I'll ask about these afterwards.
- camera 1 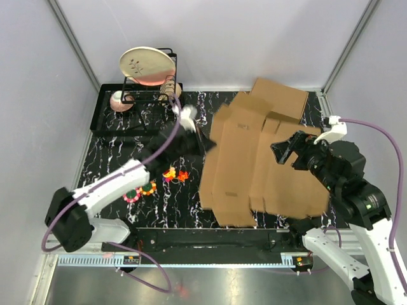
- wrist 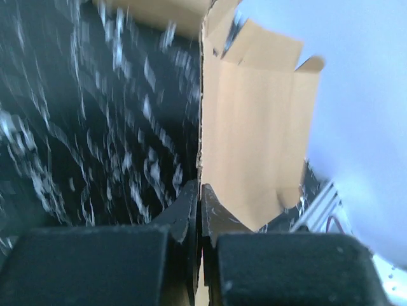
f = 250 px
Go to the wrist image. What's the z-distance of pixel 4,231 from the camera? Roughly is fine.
about 26 cm
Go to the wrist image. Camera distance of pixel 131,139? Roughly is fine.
about 38 cm
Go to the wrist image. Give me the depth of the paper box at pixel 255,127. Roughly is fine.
about 35 cm
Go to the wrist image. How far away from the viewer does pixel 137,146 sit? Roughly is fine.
about 38 cm
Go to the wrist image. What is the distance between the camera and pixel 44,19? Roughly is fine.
about 34 cm
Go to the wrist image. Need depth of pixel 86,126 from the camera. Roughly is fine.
about 34 cm
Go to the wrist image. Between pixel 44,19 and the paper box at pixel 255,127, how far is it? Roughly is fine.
about 33 cm
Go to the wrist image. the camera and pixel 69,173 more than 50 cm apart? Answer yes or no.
no
